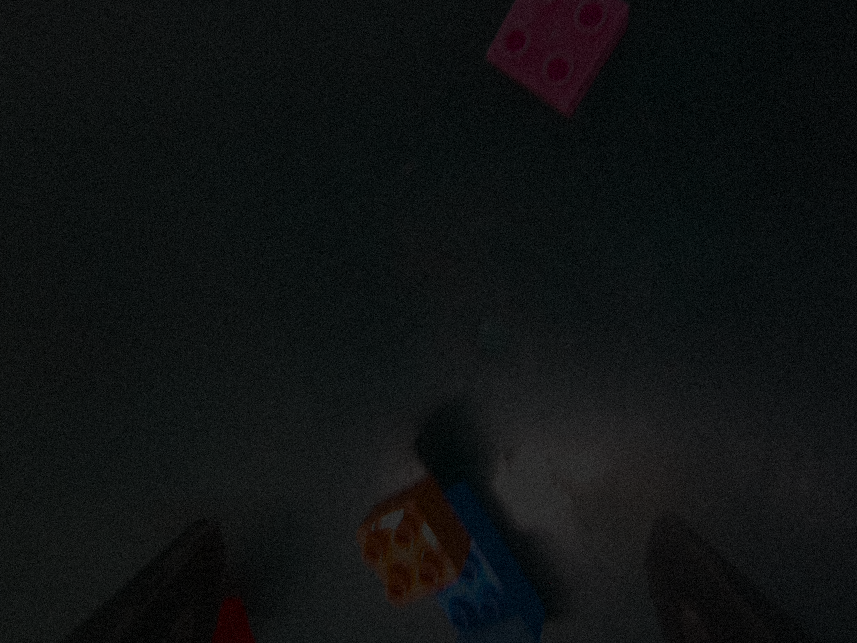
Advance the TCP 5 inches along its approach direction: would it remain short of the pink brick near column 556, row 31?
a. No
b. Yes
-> a
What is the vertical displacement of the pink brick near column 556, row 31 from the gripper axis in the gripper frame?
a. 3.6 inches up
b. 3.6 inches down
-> a
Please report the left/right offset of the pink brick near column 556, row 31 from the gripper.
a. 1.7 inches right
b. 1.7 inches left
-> a
